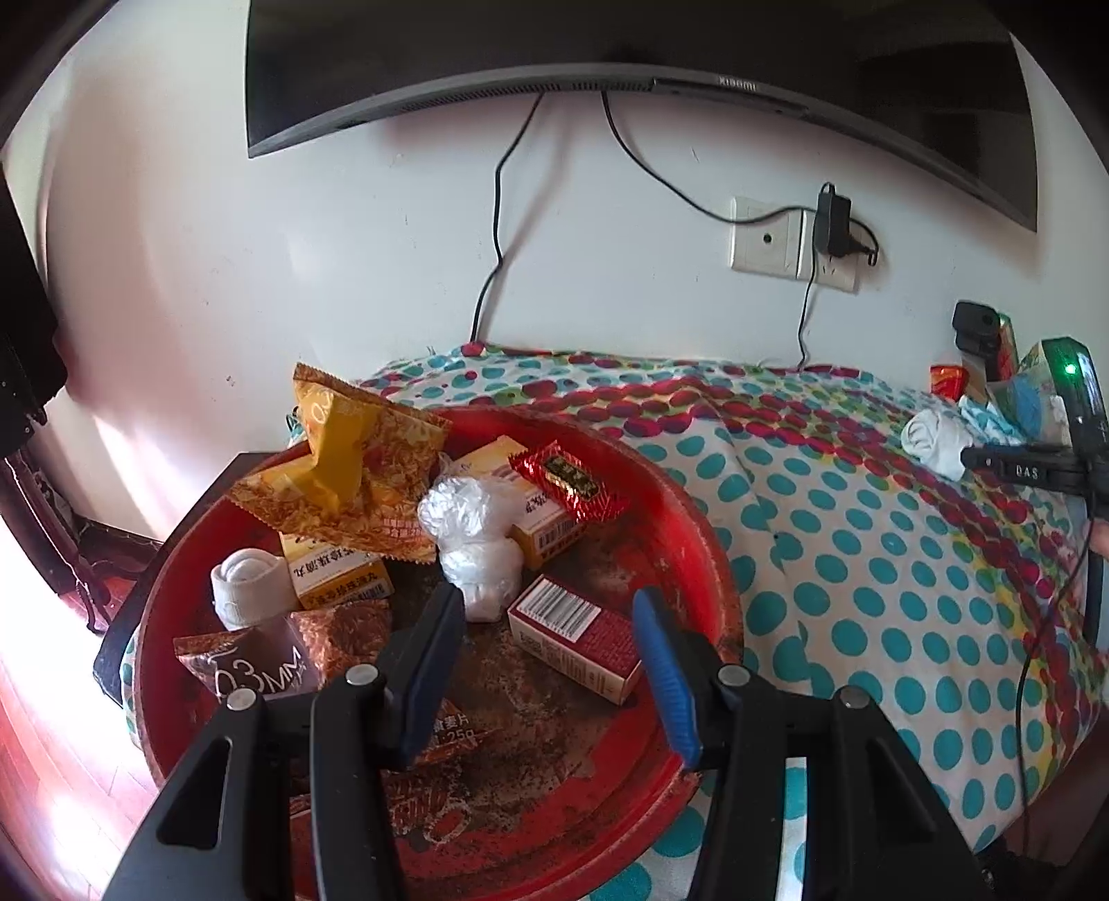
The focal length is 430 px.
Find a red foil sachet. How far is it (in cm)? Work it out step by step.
Pixel: (568, 480)
Opposite edges: (529, 450), (615, 518)
Size in the image = √((615 − 529)² + (518 − 450)²) = 110 px
True size ≈ 6.2 cm
Distance from the camera = focal length × true size / size in the image = 430 × 6.2 / 110 = 24.2 cm
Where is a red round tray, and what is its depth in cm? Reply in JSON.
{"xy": [701, 553], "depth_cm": 19.8}
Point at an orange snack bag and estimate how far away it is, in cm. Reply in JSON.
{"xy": [346, 470], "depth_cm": 20.0}
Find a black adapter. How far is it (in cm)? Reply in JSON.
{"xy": [828, 217], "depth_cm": 30.7}
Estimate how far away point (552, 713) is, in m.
0.17
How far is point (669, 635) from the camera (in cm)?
9.1
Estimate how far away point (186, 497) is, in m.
0.76
